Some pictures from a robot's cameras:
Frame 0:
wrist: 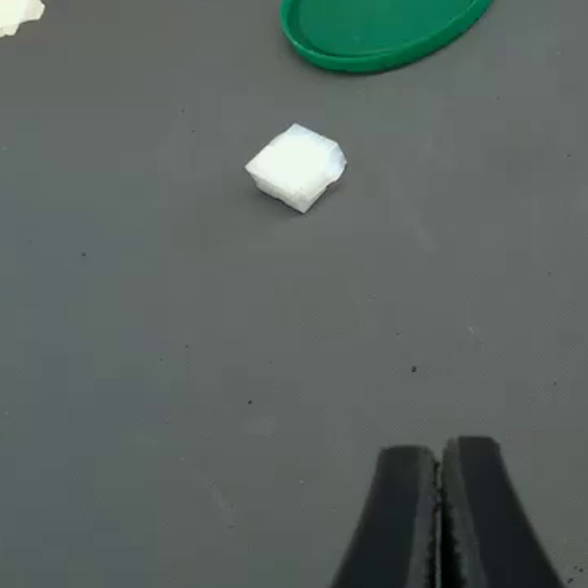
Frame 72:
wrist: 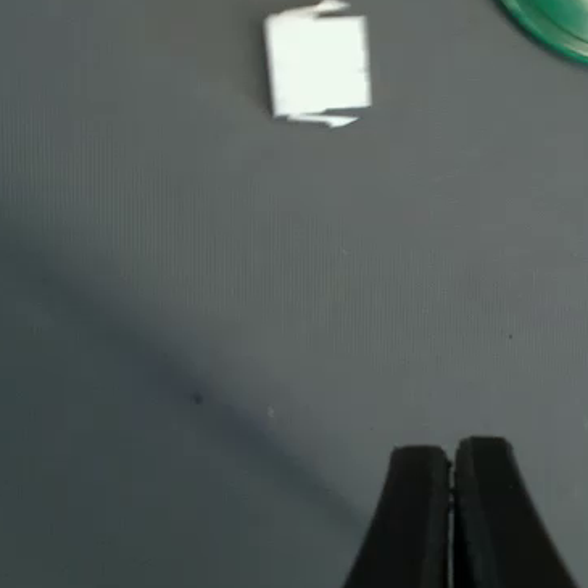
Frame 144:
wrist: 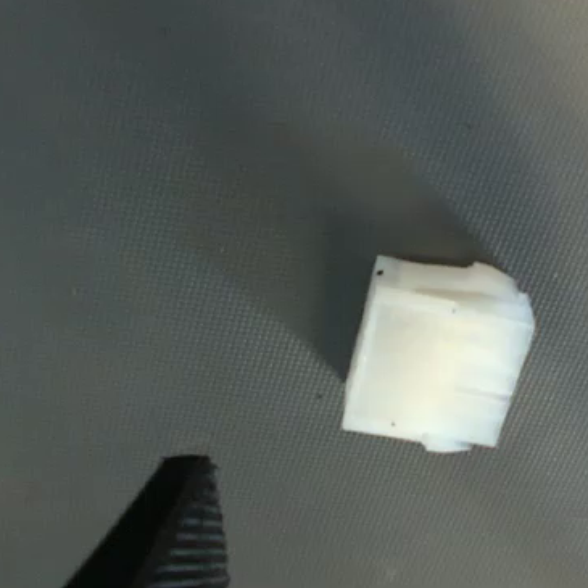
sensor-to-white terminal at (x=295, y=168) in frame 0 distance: 31.7cm
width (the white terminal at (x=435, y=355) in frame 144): 2.5cm
